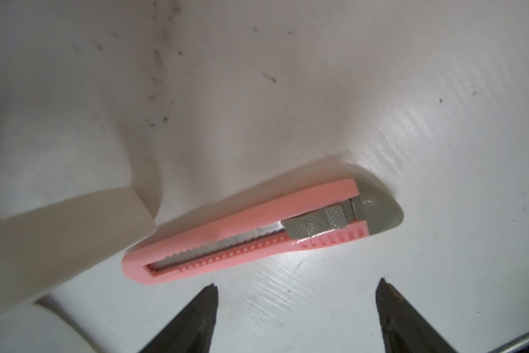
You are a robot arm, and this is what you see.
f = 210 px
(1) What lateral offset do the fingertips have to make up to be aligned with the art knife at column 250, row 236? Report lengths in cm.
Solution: 2.5 centimetres to the left
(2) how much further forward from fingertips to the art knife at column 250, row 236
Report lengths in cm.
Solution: 2.7 centimetres
